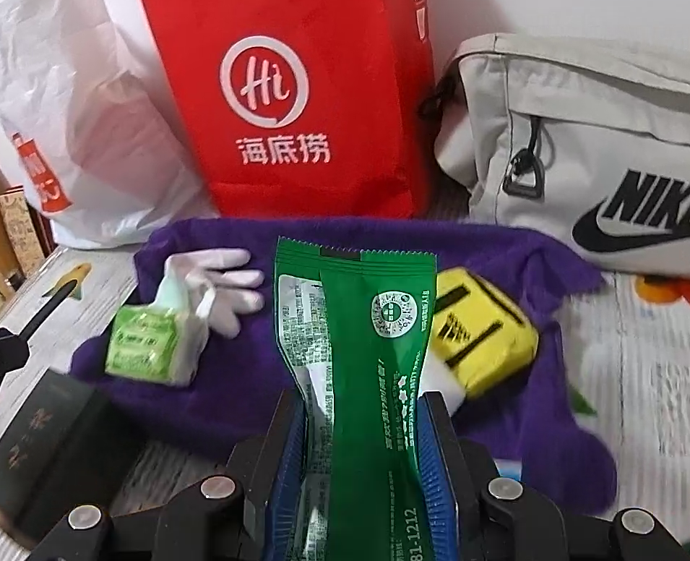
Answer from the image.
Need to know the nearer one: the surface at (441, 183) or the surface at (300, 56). The surface at (300, 56)
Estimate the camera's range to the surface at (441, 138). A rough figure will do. About 368 millimetres
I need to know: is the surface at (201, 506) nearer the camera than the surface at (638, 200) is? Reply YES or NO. YES
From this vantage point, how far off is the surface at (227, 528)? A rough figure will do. About 70 millimetres
